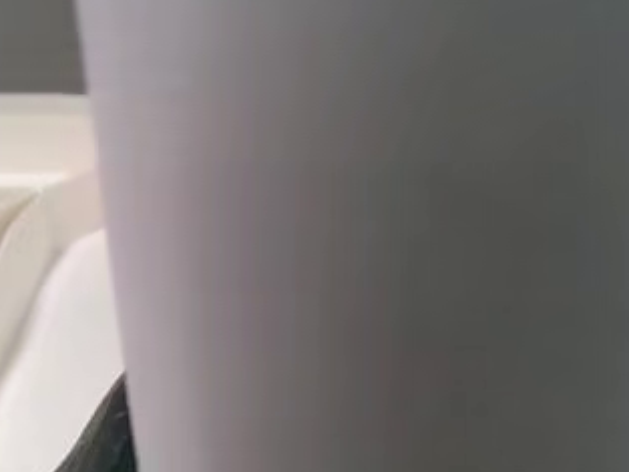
Which of the two, the surface at (370, 105) or the surface at (75, 292), is further from the camera? Format: JSON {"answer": "surface at (75, 292)"}
How long would a straight line from the surface at (75, 292) to the surface at (77, 460) be? [millimetres] Format: JSON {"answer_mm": 239}
distance from camera to the surface at (7, 274)? [millimetres] Format: JSON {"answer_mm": 303}
Estimate the camera's range to the surface at (354, 446). [millimetres] Format: JSON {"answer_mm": 51}
What is the depth value of the surface at (207, 31)? [millimetres] Format: JSON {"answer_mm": 46}
what depth is the surface at (328, 246) at
[millimetres] Format: JSON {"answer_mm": 48}
